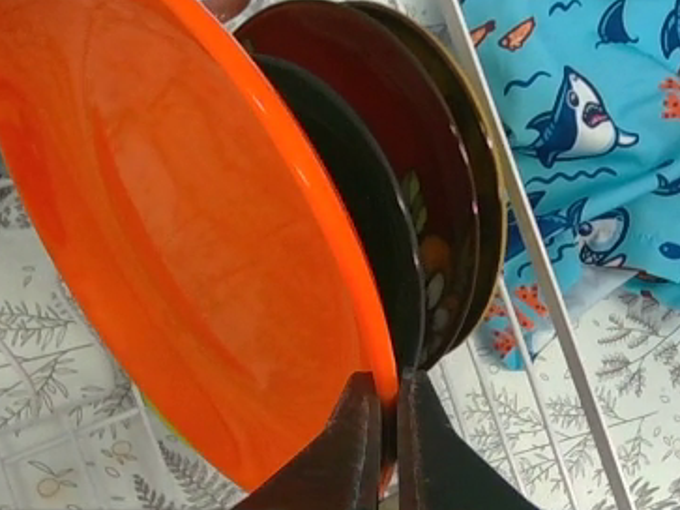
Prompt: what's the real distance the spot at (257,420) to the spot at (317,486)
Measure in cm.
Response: 12.0

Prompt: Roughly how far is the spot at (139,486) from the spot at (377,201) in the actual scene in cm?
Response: 19.1

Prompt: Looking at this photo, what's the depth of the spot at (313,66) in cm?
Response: 26.7

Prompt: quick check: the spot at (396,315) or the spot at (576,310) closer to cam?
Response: spot at (396,315)

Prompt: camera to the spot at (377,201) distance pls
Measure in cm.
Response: 23.7

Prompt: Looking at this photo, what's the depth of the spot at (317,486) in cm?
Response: 8.8

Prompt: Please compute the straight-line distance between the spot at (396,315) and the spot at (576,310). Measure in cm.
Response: 19.6

